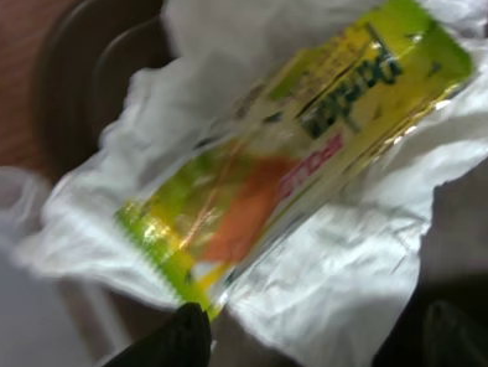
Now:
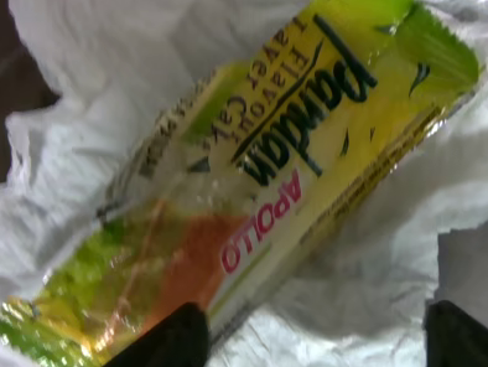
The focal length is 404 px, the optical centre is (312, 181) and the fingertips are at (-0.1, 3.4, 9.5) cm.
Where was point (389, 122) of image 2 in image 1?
[409, 98]
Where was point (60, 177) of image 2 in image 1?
[157, 122]
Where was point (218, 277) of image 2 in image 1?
[274, 201]
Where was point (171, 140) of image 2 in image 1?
[259, 97]
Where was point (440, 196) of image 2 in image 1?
[439, 150]
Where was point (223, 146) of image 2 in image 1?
[293, 106]
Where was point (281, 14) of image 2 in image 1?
[340, 19]
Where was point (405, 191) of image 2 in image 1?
[415, 147]
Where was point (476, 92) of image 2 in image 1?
[469, 84]
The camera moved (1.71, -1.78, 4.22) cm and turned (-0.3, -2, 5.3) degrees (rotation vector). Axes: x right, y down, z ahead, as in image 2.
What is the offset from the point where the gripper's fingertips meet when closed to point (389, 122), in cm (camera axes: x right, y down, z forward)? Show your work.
In image 1: (409, 98)
Lens distortion: small
Corrected for the turn = (409, 98) rotated by (0.3, 2, -5.3) degrees = (416, 86)
Parallax in y = 86 - 122 = -36 px
Pixels from centre = 86 - 181 = -95 px
Depth = (focal length * move down - pixels from centre * move ahead) / parallax = (404 * (-1.78) - (-95) * 4.22) / (-36) = (-719.12 - (-400.9)) / (-36) = -318.22 / (-36) = 8.8 cm
Right of the camera = (x - centre x) * depth / focal length = (389 - 312) * 8.8 / 404 = 1.7 cm
Down from the camera = (y - centre y) * depth / focal length = (122 - 181) * 8.8 / 404 = -1.3 cm
From the fingertips = (right, down, depth) - fingertips = (1.7, -1.3, 8.8) - (-0.1, 3.4, 9.5) = (1.8, -4.7, -0.7) cm
Between the fingers? no
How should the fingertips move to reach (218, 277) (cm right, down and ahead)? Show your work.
In image 1: (274, 201)
Lens distortion: small
Corrected for the turn = (274, 201) rotated by (0.3, 2, -5.3) degrees = (290, 202)
Parallax in y = 202 - 277 = -75 px
Pixels from centre = 202 - 181 = 21 px
Depth = (focal length * move down - pixels from centre * move ahead) / parallax = (404 * (-1.78) - 21 * 4.22) / (-75) = (-719.12 - 88.62) / (-75) = -807.74 / (-75) = 10.8 cm
Right of the camera = (x - centre x) * depth / focal length = (218 - 312) * 10.8 / 404 = -2.5 cm
Down from the camera = (y - centre y) * depth / focal length = (277 - 181) * 10.8 / 404 = 2.6 cm
From the fingertips = (right, down, depth) - fingertips = (-2.5, 2.6, 10.8) - (-0.1, 3.4, 9.5) = (-2.4, -0.8, 1.3) cm
Between the fingers? maybe
